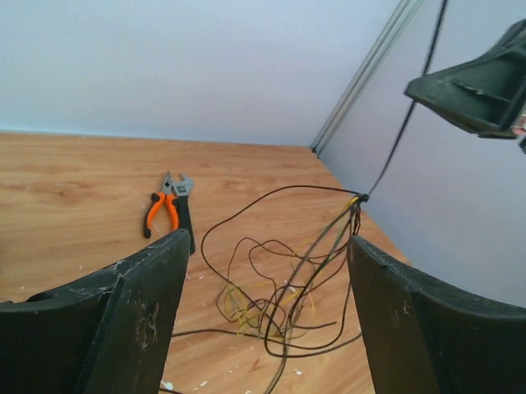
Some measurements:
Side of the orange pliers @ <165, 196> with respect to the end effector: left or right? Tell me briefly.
From what I can see, left.
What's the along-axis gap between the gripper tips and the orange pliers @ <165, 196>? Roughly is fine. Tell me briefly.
Something like 0.28 m.
